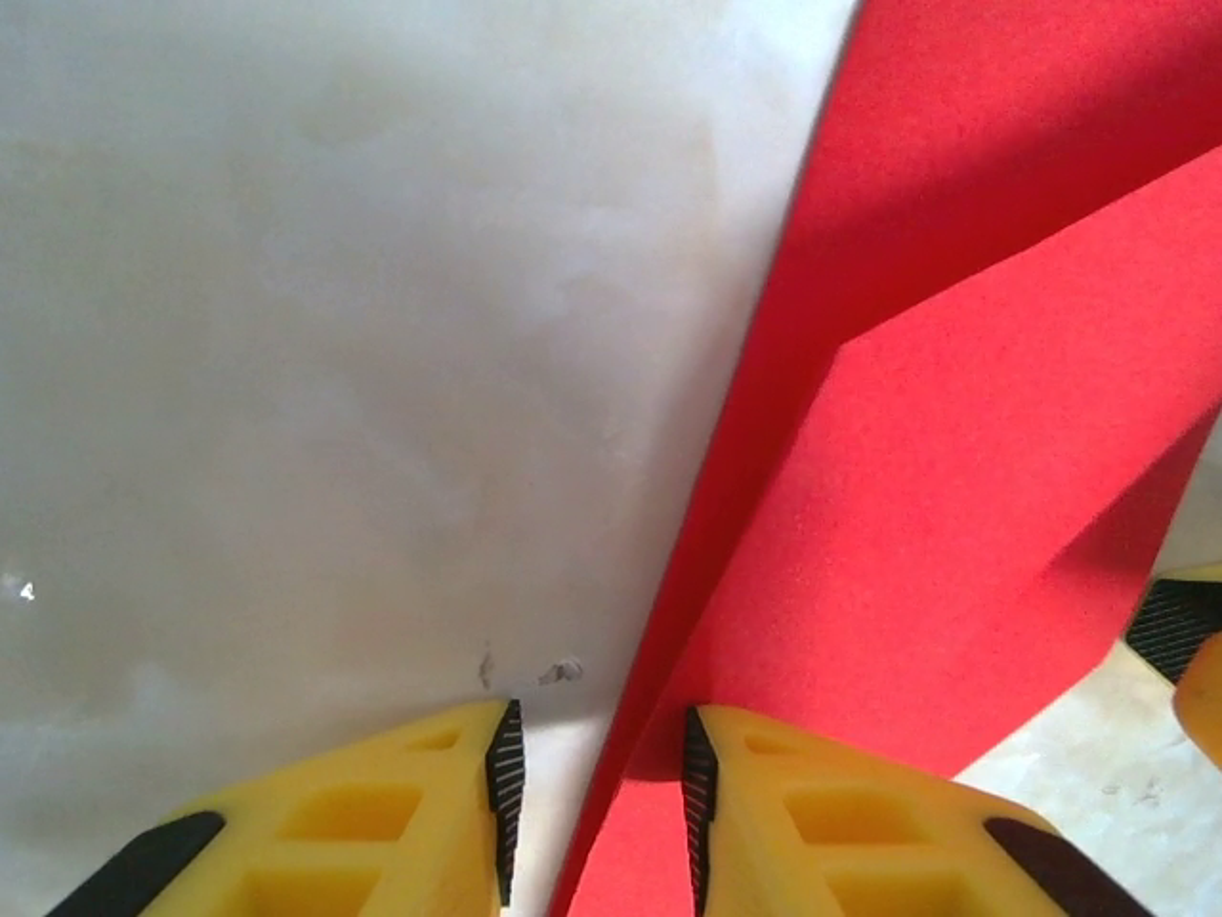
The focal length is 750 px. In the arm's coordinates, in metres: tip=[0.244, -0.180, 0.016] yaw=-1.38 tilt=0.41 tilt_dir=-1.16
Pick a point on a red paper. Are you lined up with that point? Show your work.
Red paper: pixel (940, 558)
Where the gripper would land: (590, 716)
Error right in the picture ≈ 0.050 m
Error up in the picture ≈ 0.017 m
Picture right, in the arm's axes = (cos(yaw), sin(yaw)) = (cos(-1.38), sin(-1.38)) = (0.190, -0.982)
Picture up, in the arm's axes = (-sin(yaw), cos(yaw)) = (0.982, 0.190)
Move = error right × picture right + error up × picture up = 0.050 × (0.190, -0.982) + 0.017 × (0.982, 0.190) = (0.026, -0.046) m
Target = tip + move = (0.244, -0.180) + (0.026, -0.046) = (0.270, -0.226) m
Distance to move = √(0.026² + (-0.046)²) = 0.053 m
Lined up (within 0.02 m)? 0.053 ≥ 0.02, so no
